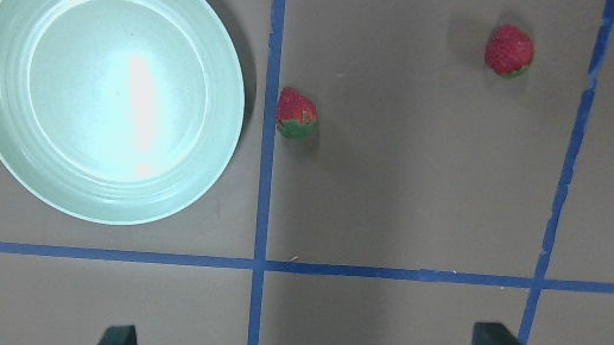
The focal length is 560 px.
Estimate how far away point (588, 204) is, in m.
0.446
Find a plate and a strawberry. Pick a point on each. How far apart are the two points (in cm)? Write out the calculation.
Plate: at (109, 82), depth ≈ 41.8 cm
Strawberry: at (508, 56), depth ≈ 38.1 cm
Gap in the image plane ≈ 28.4 cm
Depth gap = 41.8 − 38.1 = 3.7 cm
Straight-line distance = √(gap in the image plane² + depth gap²) = √(28.4² + 3.7²) = 28.6 cm
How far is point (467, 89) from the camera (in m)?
0.418
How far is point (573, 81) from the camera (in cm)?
41.4
